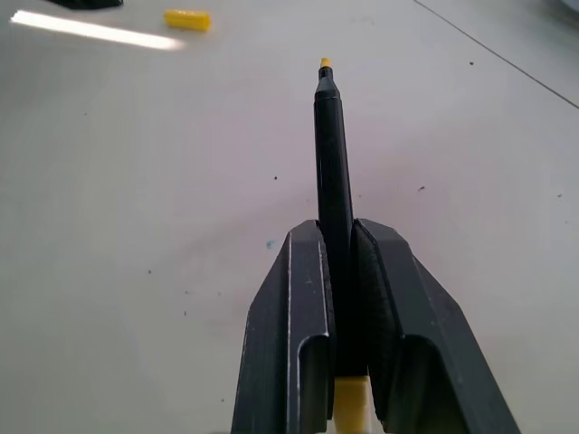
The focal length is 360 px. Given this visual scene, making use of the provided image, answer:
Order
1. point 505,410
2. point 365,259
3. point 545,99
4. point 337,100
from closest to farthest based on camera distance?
point 505,410 < point 365,259 < point 337,100 < point 545,99

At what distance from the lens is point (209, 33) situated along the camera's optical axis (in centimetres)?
28.1

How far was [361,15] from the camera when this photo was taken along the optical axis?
28.8cm

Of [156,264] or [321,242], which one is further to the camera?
[156,264]

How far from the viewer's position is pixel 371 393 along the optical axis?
77 millimetres

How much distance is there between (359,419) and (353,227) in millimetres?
44

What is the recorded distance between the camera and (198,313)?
163 mm

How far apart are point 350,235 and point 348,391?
1.41 inches

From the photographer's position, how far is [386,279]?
67 millimetres

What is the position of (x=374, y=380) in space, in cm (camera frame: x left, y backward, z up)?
(-1.8, -6.9, -3.2)

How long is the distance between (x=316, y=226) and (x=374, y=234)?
0.017 metres

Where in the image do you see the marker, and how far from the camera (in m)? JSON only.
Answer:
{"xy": [333, 162], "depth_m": 0.103}

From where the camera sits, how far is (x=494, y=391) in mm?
55

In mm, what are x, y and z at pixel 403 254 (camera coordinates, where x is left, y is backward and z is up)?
(-24, -73, -8)

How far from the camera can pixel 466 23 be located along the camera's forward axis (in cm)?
27.9

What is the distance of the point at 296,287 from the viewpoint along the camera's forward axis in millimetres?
66

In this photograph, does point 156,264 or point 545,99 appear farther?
point 545,99

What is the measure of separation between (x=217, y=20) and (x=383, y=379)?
0.304 m
